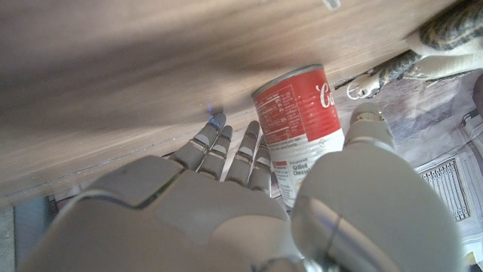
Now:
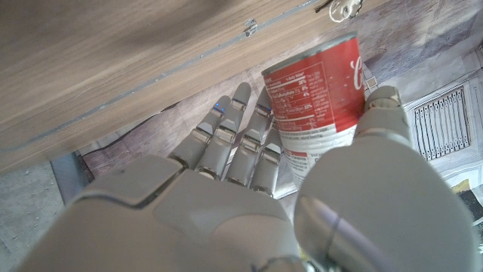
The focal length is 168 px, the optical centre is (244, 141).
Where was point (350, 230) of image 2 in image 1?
on the gripper
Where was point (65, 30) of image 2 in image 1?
[110, 115]
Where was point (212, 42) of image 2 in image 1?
[242, 111]
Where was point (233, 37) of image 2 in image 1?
hidden
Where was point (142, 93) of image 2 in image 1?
[152, 148]
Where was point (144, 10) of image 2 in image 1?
[202, 96]
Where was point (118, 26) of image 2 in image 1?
[168, 108]
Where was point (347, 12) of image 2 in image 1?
[364, 93]
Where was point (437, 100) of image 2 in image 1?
[434, 169]
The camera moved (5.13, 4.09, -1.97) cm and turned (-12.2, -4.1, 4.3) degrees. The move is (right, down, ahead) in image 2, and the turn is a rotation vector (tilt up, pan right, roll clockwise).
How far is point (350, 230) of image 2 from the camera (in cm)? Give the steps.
Same point in image 1: it moves with the camera, so can't triangulate
Depth ~ 4.5 cm
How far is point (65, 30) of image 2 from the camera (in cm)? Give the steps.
Same point in image 1: (110, 115)
Lens distortion: small, but non-square pixels can throw off triangulation
Depth ~ 11.1 cm
